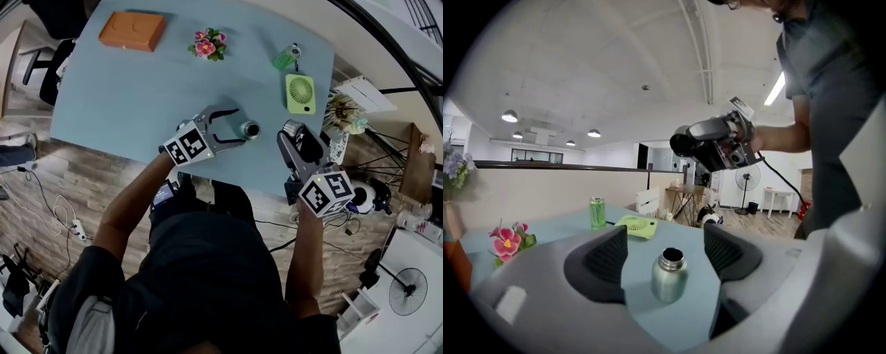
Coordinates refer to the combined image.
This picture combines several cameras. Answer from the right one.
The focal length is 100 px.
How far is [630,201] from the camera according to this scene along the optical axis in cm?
100.1

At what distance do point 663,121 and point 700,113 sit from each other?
1.39 meters

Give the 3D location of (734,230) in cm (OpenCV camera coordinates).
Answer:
(5.4, 4.1, 6.4)

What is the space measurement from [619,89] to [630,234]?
14.059 feet

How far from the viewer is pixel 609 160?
529.1 cm

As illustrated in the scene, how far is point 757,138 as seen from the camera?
15.8 cm

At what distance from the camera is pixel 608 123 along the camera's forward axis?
484.7 cm

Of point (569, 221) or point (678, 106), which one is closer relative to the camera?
point (569, 221)

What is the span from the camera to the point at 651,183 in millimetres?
1328

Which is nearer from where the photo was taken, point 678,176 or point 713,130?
point 713,130

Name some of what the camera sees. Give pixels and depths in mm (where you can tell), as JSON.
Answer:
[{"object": "travel cup", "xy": [670, 277]}, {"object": "green can", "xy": [597, 212], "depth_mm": 328}]

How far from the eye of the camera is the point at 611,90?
281.4cm

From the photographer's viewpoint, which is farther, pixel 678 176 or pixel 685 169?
pixel 685 169

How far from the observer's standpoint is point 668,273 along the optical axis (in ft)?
0.42

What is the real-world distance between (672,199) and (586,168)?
5.740ft

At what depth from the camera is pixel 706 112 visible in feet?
10.05

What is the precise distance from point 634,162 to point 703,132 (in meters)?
4.78

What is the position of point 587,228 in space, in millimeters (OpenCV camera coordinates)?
(-328, 233, 366)
